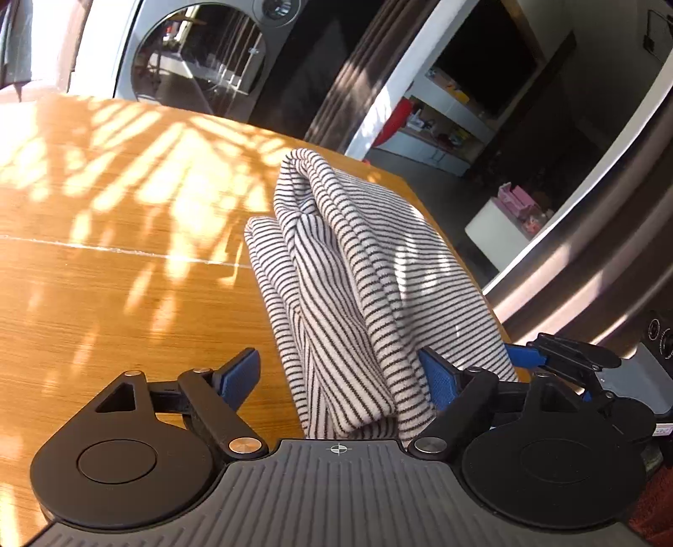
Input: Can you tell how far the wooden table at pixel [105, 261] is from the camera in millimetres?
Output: 155 mm.
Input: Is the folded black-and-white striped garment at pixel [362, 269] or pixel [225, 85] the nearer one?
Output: The folded black-and-white striped garment at pixel [362, 269].
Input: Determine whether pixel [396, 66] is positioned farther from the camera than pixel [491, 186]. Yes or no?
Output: No.
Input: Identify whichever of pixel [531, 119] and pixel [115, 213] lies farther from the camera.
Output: Pixel [531, 119].
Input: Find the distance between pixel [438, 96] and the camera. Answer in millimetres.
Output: 2277 mm.
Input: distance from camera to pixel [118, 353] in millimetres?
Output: 128 mm.
